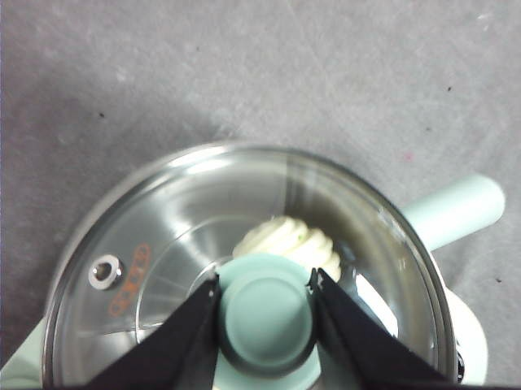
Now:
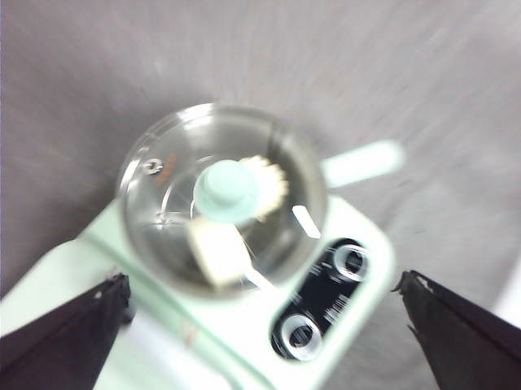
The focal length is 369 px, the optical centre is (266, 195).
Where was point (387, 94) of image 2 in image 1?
[433, 95]
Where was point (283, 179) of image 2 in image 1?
[333, 251]
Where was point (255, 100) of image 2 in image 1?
[259, 116]
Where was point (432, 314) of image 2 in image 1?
on the gripper
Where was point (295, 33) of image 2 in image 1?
[304, 21]
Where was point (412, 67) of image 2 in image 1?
[459, 58]
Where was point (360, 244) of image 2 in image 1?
hidden
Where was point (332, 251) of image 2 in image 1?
hidden
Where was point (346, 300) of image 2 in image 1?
out of view
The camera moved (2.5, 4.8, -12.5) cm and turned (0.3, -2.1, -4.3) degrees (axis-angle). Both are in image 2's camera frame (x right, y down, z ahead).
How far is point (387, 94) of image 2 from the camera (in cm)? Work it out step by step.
In image 1: (433, 95)
Lens distortion: small
With the camera's turn undone = (433, 95) rotated by (-0.3, 2.1, 4.3) degrees = (456, 109)
Parallax in x = 456 - 387 = 69 px
Pixels from centre = 456 - 266 = 190 px
Depth = (focal length * move right - pixels from centre * move ahead) / parallax = (369 * 2.5 - 190 * (-12.5)) / 69 = (922.5 - (-2375)) / 69 = 3297.5 / 69 = 47.8 cm
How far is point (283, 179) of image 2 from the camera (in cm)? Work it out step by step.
In image 1: (333, 251)
Lens distortion: small
With the camera's turn undone = (333, 251) rotated by (-0.3, 2.1, 4.3) degrees = (343, 259)
Parallax in y = 259 - 179 = 80 px
Pixels from centre = 259 - 195 = 64 px
Depth = (focal length * move down - pixels from centre * move ahead) / parallax = (369 * 4.8 - 64 * (-12.5)) / 80 = (1771.2 - (-800)) / 80 = 2571.2 / 80 = 32.1 cm
